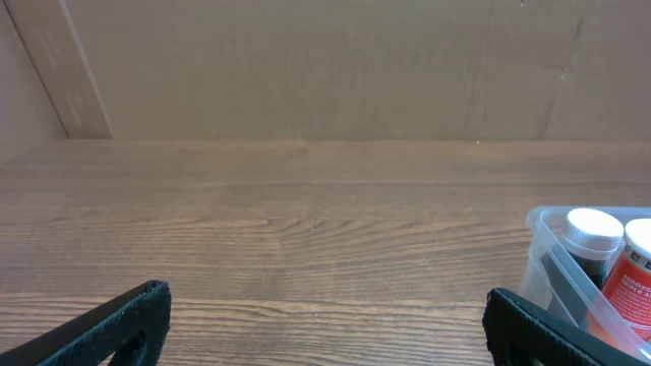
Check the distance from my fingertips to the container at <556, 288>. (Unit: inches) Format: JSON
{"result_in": 7.6}
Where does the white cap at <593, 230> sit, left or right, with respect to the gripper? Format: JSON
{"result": "right"}
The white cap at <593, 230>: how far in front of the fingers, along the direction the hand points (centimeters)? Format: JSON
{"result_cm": 9.9}
